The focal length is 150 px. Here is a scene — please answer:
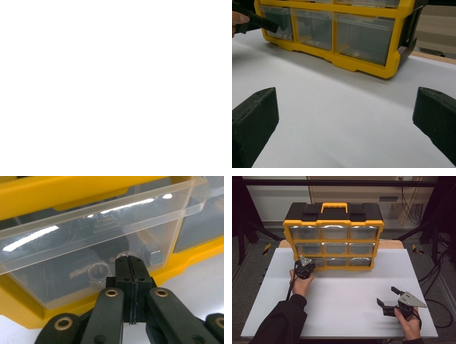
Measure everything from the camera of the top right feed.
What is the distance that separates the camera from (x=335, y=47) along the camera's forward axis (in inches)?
12.74

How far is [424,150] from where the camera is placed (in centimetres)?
16.8

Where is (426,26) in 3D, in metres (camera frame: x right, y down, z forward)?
(0.619, -0.433, 1.182)

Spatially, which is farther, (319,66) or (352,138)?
(319,66)

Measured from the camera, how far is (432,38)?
119.8 centimetres

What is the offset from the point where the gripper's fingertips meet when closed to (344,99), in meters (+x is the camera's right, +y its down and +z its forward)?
(0.000, 0.017, 0.124)

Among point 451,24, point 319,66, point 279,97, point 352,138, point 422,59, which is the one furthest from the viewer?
point 451,24

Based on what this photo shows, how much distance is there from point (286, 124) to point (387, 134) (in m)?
0.123

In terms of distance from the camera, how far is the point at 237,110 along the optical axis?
0.207 ft

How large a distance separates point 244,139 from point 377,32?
0.823 ft

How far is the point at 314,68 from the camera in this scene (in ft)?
1.036

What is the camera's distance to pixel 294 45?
37.6 cm

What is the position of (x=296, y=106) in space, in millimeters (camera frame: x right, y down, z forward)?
(-69, 33, 217)

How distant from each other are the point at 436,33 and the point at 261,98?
1370 mm

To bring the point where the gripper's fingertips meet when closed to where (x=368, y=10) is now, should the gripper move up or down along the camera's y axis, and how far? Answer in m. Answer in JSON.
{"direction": "up", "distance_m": 0.124}

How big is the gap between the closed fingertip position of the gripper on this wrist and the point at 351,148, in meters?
0.083

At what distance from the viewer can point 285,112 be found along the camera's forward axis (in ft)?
0.678

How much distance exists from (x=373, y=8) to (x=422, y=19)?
3.743 feet

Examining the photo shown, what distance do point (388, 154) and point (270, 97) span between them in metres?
0.136

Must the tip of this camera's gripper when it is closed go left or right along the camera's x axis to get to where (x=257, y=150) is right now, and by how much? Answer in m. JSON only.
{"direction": "left", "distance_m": 0.041}

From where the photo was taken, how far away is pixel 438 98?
0.278ft

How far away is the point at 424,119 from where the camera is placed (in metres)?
0.093

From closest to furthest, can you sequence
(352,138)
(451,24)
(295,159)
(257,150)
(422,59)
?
(257,150) < (295,159) < (352,138) < (422,59) < (451,24)

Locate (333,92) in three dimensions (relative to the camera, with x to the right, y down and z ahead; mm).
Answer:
(-17, 14, 250)

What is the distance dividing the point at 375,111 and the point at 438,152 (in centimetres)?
8.1

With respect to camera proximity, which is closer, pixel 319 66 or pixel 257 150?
pixel 257 150
